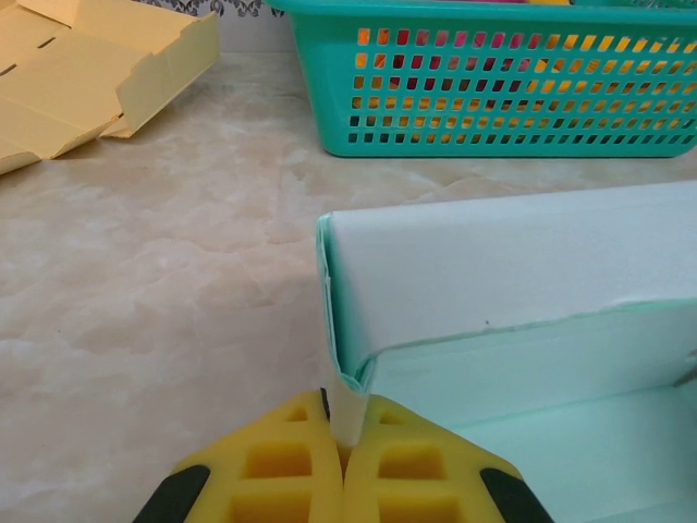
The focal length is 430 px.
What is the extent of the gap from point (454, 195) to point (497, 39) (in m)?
0.09

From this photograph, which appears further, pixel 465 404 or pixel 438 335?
pixel 465 404

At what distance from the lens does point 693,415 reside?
165mm

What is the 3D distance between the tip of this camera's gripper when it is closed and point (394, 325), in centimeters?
3.3

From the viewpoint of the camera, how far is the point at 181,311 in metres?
0.20

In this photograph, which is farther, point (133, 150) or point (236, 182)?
point (133, 150)

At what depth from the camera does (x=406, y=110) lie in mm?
267

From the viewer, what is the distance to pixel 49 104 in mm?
336

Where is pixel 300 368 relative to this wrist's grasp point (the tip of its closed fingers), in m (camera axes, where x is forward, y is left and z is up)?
(0.085, 0.018, -0.009)

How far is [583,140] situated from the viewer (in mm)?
298

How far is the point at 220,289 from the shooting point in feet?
0.69

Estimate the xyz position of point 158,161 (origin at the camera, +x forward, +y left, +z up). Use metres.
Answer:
(0.289, 0.124, 0.070)

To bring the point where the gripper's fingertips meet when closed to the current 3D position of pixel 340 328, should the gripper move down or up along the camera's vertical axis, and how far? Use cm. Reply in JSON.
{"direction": "up", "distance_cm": 2.2}

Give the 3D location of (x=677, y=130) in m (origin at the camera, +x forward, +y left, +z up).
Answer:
(0.297, -0.236, 0.095)

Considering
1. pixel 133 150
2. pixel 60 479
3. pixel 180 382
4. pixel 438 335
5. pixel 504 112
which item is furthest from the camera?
pixel 133 150

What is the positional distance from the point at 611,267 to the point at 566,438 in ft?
0.33

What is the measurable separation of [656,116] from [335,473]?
0.33m

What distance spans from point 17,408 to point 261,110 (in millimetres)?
270

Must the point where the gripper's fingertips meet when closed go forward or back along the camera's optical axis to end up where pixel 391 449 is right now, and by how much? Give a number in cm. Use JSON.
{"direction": "back", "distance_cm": 2.3}

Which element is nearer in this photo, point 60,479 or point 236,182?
point 60,479

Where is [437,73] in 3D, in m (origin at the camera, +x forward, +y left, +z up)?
(0.245, -0.055, 0.110)

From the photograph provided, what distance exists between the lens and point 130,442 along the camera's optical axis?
15.3cm

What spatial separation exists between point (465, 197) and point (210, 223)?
158 millimetres

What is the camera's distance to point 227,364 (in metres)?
0.18

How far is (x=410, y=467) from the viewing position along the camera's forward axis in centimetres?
7.2

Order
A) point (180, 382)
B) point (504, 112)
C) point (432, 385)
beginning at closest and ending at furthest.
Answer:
point (432, 385) → point (180, 382) → point (504, 112)

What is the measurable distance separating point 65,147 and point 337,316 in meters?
0.29
